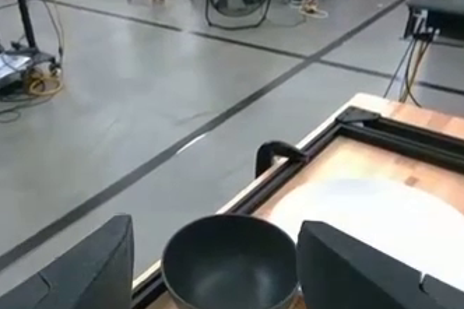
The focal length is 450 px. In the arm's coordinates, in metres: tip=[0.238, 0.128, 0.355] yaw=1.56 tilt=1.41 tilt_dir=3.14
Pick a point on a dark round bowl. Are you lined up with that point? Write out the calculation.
Dark round bowl: at (229, 270)
Going straight down, the gripper lands: below the picture
Gap right in the picture: about 0.042 m
Gap up in the picture: about 0.315 m
Picture right, in the arm's axes = (cos(yaw), sin(yaw)) = (cos(1.56), sin(1.56)) = (0.011, 1.000)
Picture up, in the arm's axes = (-sin(yaw), cos(yaw)) = (-1.000, 0.011)
Move = gap right * picture right + gap up * picture up = 0.042 * (0.011, 1.000) + 0.315 * (-1.000, 0.011) = (-0.315, 0.045) m
Goal = tip + move = (0.238, 0.128) + (-0.315, 0.045) = (-0.077, 0.173) m
Distance to move = sqrt((-0.315)^2 + 0.045^2) = 0.318 m
Lined up (within 0.02 m)? 0.318 >= 0.02, so no
